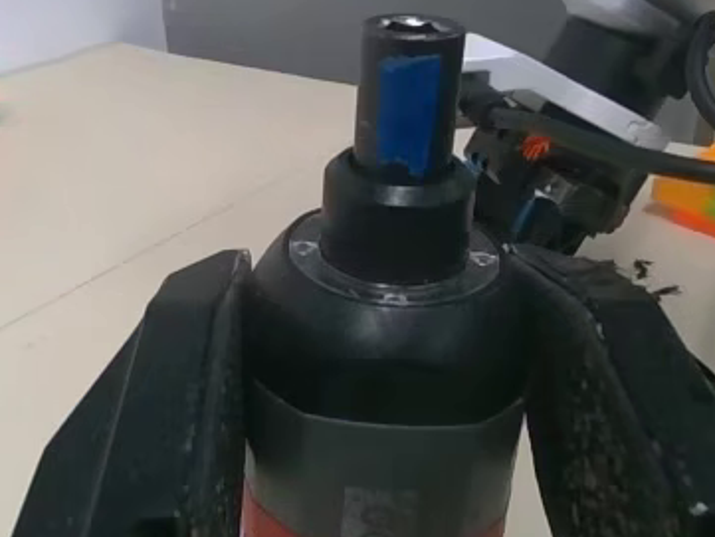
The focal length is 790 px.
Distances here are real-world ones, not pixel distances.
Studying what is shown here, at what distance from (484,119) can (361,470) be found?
21.0 centimetres

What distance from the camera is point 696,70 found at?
10.94 inches

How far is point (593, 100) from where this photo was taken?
0.901 feet

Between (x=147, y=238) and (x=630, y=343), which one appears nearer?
(x=630, y=343)

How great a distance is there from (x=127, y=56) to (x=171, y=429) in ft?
2.525

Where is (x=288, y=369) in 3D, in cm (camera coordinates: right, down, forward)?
(-0.8, 1.1, 8.5)

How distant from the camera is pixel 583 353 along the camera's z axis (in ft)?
0.253

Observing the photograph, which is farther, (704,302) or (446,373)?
(704,302)

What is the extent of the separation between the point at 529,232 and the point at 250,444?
220 millimetres

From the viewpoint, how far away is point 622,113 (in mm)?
276

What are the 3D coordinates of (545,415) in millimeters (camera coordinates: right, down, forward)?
(20, 16, 88)

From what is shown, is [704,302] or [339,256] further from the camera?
[704,302]

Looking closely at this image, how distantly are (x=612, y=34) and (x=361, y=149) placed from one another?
0.240m

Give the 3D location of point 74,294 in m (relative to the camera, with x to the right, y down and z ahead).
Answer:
(-0.136, 0.012, 0.369)

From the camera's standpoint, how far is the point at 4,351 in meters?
0.328

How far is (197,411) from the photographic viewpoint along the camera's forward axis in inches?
2.67

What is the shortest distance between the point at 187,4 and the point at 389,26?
2.828 ft

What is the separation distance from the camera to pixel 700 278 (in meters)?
0.376

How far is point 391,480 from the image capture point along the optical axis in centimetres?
8.5

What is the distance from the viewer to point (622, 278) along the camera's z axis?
0.086 meters

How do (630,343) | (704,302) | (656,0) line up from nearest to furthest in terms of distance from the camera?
(630,343)
(656,0)
(704,302)

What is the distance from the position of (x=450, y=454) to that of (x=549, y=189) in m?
0.223

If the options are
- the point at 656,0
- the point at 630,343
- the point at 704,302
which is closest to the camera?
the point at 630,343
